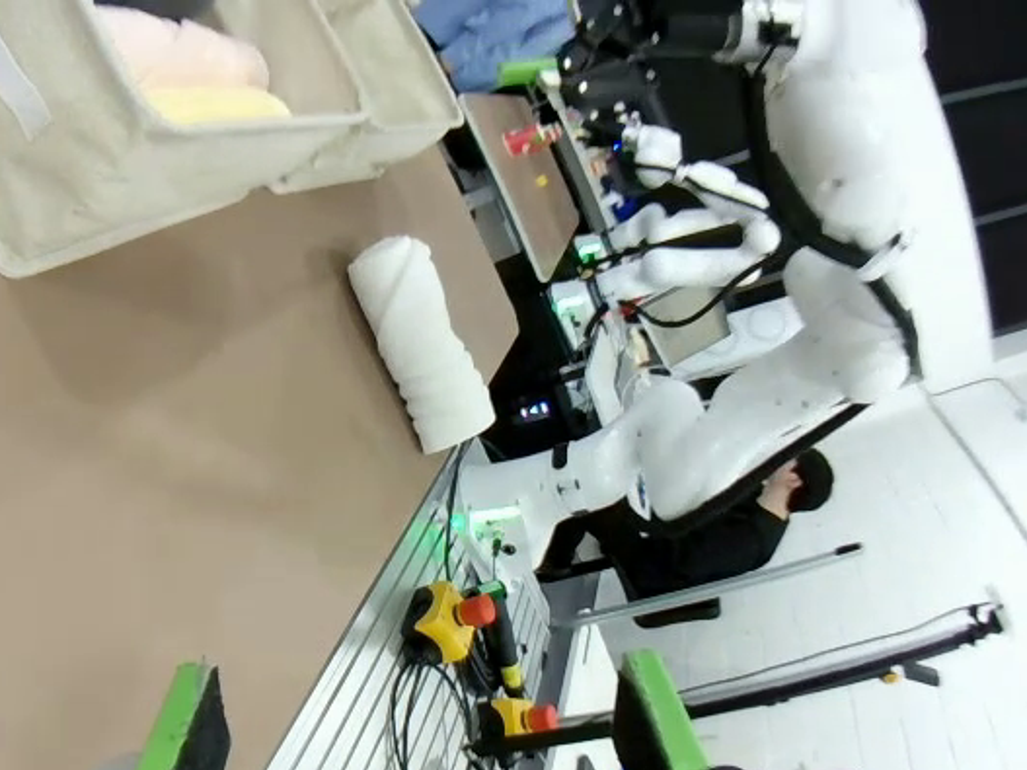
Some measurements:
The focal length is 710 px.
[request] Test: the white towel at 421,340 width greater than 100 millimetres?
[reply] No.
[request] Work out how far the white towel at 421,340 is from the camera's viewpoint. In millimeters, please.
[reply] ~657 millimetres.
[request] How far does the white towel at 421,340 extend at its longest (millimeters)?
[reply] ~207 millimetres.
